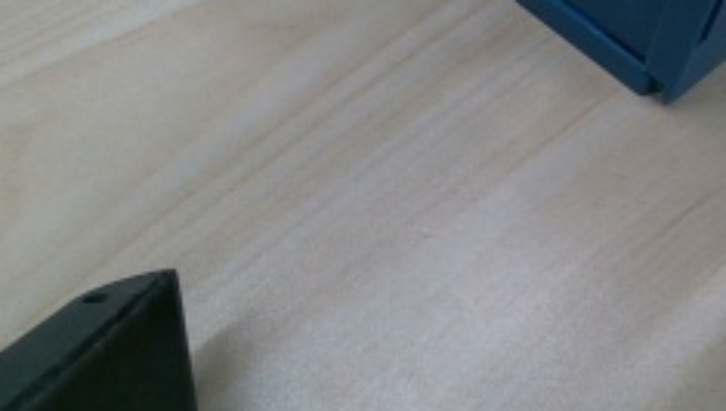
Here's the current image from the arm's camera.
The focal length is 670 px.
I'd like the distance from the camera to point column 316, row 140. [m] about 0.123 m
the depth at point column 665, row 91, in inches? about 4.5 in
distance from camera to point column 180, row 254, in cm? about 11.4 cm
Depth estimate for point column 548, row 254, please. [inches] about 4.2 in
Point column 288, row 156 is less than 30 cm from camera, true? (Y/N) Y
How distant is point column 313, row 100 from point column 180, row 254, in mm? about 37 mm
